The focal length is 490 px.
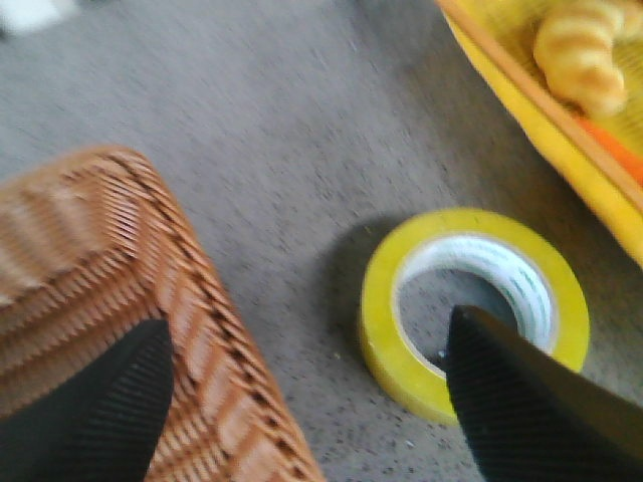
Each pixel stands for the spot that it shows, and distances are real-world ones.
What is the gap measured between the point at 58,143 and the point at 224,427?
24.8 centimetres

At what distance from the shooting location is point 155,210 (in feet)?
0.880

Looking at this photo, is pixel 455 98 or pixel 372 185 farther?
pixel 455 98

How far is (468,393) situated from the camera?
102mm

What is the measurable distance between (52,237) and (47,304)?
1.63 inches

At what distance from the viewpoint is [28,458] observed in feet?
0.208

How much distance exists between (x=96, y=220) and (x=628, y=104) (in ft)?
1.196

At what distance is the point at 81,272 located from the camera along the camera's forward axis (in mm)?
309

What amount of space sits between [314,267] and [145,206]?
0.112m

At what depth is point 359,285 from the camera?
1.035ft

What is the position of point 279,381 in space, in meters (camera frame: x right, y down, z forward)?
(-0.025, 0.095, 0.290)

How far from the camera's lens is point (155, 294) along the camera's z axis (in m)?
0.295

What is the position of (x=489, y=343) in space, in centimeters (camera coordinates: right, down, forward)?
(3.1, 2.3, 9.2)

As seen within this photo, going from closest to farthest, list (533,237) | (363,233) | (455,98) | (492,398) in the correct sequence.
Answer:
(492,398), (533,237), (363,233), (455,98)

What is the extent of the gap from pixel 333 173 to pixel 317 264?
72mm

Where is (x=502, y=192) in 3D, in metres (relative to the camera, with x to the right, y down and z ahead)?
(0.124, -0.018, 0.338)

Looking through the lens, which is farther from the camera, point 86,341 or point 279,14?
point 279,14

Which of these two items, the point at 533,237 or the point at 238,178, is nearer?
the point at 533,237

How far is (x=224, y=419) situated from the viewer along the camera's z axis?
24.7 centimetres

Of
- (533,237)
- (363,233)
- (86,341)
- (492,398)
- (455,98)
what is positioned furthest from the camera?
(455,98)

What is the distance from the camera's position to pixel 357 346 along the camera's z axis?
298mm

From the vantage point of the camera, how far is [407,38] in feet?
1.343

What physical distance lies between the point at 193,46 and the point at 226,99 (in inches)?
2.57
